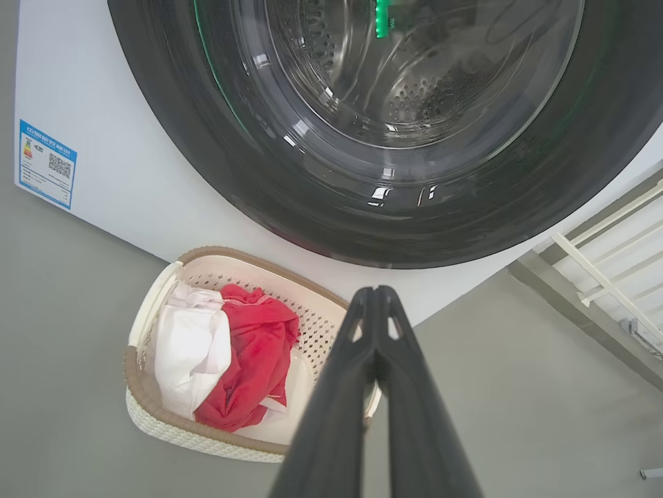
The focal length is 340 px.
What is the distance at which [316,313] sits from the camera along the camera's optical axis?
53.3cm

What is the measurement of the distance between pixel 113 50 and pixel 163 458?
0.44 m

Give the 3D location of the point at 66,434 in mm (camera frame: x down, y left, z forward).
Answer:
(194, 277, 379)

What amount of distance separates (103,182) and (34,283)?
0.482 ft

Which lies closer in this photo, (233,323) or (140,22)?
(140,22)

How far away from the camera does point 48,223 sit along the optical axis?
1.638ft

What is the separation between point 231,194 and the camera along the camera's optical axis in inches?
15.15

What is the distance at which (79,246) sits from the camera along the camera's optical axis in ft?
1.65

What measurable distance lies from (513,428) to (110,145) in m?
0.97

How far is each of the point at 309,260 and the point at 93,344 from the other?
0.916ft

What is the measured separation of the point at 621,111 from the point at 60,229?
2.212 ft

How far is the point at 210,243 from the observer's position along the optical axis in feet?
1.62

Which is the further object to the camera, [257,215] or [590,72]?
[257,215]

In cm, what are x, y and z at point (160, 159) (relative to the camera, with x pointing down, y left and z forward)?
(-10.5, 19.8, 41.4)

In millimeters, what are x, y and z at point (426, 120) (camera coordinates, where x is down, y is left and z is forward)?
(-141, -104, 357)

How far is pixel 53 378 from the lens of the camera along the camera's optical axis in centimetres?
40.1

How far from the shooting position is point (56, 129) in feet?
1.36

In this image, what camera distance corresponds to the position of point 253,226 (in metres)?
0.46

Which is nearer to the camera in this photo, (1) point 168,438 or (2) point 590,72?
(2) point 590,72

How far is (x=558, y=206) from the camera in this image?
1.031 feet

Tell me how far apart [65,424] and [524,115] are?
56.9 cm
